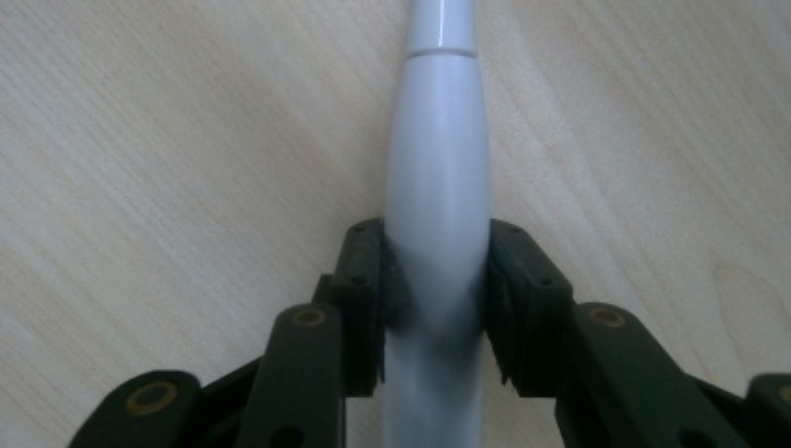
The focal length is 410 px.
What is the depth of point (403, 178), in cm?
8.3
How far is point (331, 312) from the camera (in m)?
0.07
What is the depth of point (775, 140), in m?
0.11
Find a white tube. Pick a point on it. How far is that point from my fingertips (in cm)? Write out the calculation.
Where the fingertips would meet: at (426, 247), depth ≈ 11.2 cm
White tube: at (437, 165), depth ≈ 8.0 cm
Ahead = object depth - fingertip depth = 8.0 - 11.2 = -3.2 cm
Right of the fingertips ≈ 0.0 cm
Down from the fingertips ≈ -1.8 cm
Straight-line distance = √(ahead² + right² + down²) = √((-3.2)² + 0.0² + (-1.8)²) = 3.7 cm
